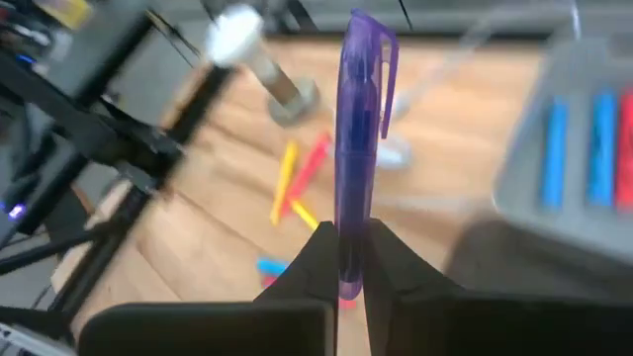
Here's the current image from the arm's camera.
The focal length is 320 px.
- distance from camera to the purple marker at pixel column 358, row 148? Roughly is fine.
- 0.09 meters
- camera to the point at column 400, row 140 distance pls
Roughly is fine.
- 0.41 meters
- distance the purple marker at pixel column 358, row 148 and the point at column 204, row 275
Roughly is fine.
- 0.48 meters
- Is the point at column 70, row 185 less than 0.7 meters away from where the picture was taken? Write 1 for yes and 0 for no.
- 0
